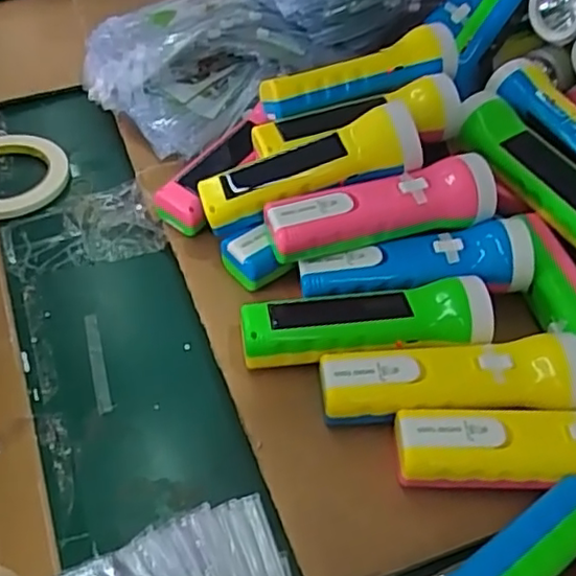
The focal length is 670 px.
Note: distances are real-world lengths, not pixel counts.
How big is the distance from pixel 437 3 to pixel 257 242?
0.326m

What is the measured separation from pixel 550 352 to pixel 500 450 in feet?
0.254

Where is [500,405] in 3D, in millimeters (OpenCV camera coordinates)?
(127, 70, 402)

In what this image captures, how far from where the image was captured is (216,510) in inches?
15.28

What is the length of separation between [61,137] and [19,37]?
13.95 inches

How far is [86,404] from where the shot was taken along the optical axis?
1.492 feet

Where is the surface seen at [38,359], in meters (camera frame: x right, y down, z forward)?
(-0.182, 0.052, 0.481)

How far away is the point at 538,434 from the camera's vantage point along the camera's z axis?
38.1 centimetres

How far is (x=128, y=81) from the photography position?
0.593 metres

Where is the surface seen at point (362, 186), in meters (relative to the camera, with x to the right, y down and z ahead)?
(0.053, -0.072, 0.475)

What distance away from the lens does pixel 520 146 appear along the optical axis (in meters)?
0.520

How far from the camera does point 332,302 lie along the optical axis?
445mm

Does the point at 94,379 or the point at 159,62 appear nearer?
the point at 94,379

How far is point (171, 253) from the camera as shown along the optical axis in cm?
52.4

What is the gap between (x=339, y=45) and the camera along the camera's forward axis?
2.077 ft

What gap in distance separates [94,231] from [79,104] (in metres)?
0.161

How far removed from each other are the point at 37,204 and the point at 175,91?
159mm

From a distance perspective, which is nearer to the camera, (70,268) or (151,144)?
(70,268)

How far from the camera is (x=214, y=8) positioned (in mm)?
613

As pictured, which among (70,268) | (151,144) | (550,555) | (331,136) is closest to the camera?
(550,555)

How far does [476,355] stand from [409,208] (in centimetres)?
11.3

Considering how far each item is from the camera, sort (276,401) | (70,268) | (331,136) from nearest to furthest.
(276,401) < (331,136) < (70,268)

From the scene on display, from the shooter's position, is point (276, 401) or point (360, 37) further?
point (360, 37)
